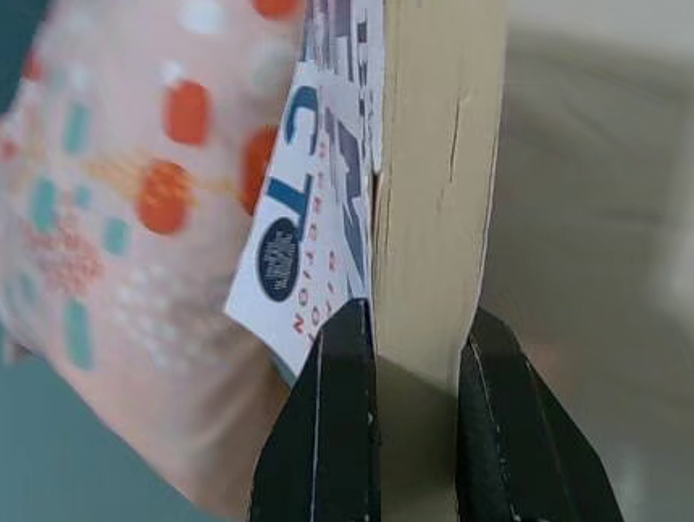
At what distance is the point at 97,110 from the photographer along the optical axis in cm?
36.1

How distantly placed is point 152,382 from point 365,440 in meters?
0.314

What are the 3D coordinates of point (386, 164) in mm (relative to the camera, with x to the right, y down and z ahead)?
(5, -12, 79)

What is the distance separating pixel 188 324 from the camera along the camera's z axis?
1.176 ft

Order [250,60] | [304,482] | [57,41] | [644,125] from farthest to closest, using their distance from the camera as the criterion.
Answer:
1. [57,41]
2. [250,60]
3. [644,125]
4. [304,482]

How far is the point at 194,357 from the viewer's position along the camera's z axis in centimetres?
36.3

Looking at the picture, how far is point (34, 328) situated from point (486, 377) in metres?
0.402

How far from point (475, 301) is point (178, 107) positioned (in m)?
0.287

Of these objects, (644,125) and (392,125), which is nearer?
(392,125)

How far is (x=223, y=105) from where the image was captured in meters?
0.333

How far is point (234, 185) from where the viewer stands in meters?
0.345

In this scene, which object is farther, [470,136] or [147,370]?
[147,370]

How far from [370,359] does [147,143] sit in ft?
0.955

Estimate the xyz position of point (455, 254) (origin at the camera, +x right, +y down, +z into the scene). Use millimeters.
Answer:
(13, -1, 80)

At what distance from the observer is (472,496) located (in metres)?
0.076

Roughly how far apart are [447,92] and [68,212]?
341 mm

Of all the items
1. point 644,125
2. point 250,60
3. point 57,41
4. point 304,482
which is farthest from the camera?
point 57,41

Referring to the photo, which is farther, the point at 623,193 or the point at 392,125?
the point at 623,193

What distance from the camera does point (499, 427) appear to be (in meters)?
0.073

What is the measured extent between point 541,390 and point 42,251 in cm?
37.4

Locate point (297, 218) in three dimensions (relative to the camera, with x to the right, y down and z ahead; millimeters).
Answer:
(-18, -15, 233)

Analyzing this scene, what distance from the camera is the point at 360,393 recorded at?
7.8cm

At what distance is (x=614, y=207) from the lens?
0.194m
